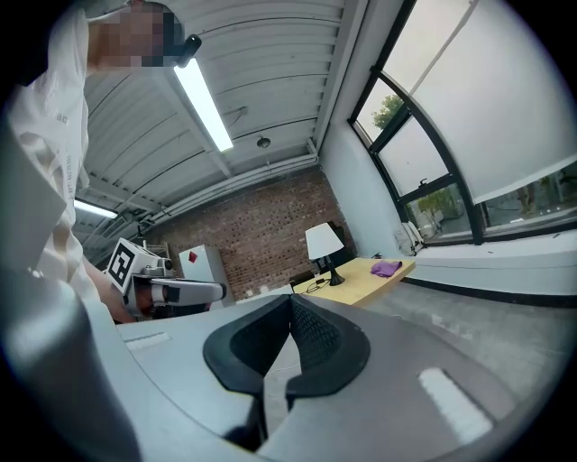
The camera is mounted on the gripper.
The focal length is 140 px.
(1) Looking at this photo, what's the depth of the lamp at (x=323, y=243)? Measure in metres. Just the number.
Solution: 0.71
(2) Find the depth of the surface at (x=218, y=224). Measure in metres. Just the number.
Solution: 2.60
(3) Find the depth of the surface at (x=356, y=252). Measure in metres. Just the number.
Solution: 2.59
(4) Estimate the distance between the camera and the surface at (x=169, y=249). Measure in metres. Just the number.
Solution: 2.46
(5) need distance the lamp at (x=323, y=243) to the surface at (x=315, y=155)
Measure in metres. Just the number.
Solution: 2.31
